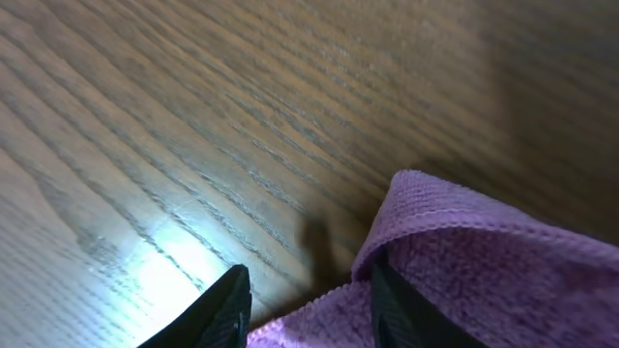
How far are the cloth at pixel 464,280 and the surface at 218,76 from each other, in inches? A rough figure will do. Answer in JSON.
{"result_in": 5}
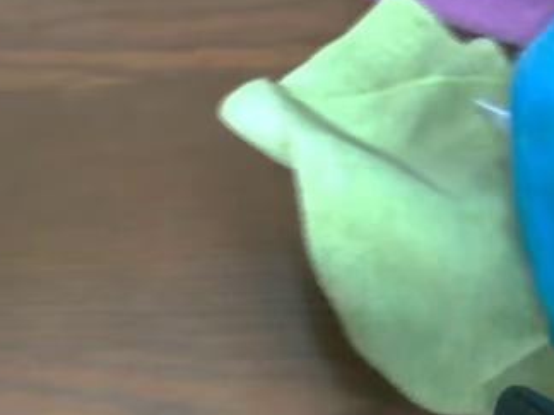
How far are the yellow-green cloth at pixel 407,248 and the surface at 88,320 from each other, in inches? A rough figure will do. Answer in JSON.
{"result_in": 6}
